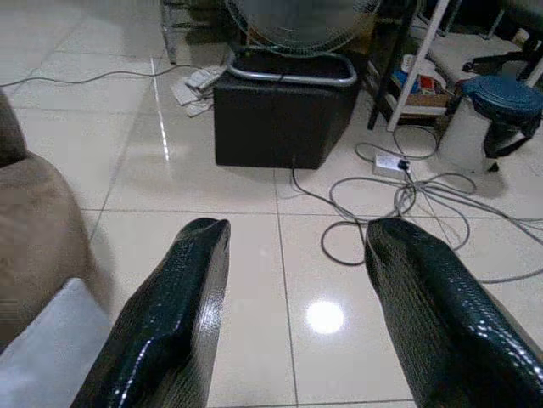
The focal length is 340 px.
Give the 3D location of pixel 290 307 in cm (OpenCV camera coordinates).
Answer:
(4.9, 26.8, 86.4)

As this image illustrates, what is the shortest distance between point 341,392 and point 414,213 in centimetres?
59.3

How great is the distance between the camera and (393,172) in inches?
47.22

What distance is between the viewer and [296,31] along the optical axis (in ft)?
3.107

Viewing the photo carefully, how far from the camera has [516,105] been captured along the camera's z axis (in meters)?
1.047

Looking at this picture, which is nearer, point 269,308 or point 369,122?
point 269,308

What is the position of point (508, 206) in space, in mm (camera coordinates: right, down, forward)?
(794, 23, 1148)

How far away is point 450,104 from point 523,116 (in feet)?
0.959

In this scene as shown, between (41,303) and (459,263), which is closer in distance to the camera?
(459,263)

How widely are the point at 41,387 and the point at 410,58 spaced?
4.864ft

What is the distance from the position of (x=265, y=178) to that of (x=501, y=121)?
2.496 feet

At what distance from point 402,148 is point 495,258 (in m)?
0.512

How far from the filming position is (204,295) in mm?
66

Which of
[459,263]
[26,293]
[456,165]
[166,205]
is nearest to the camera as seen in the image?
[459,263]

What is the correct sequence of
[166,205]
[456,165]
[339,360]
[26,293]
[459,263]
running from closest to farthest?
[459,263] < [26,293] < [339,360] < [166,205] < [456,165]

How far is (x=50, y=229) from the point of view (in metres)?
0.558

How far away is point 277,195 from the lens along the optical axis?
1.103 m

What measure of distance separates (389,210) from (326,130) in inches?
12.70

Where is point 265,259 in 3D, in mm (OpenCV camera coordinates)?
(-13, 163, 946)

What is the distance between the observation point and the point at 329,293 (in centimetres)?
89.5

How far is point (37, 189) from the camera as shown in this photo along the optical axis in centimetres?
59.9

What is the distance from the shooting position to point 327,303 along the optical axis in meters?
0.878

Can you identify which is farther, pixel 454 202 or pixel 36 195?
pixel 454 202
